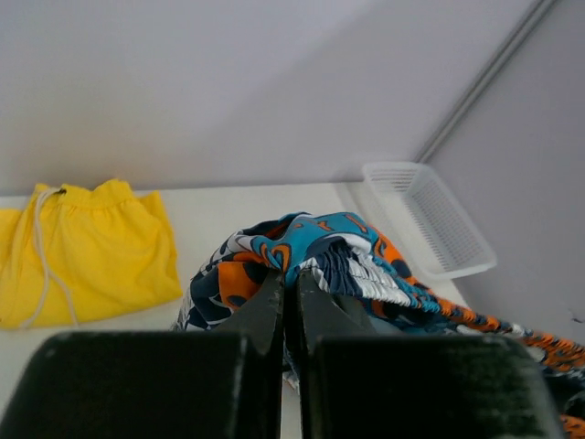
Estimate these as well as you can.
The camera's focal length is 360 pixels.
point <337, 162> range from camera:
959 mm
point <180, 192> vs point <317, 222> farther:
Point <180, 192>
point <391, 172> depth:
1002 mm
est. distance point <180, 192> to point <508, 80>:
807 mm
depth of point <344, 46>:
669 mm
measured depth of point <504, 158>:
856 mm
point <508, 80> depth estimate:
827 mm
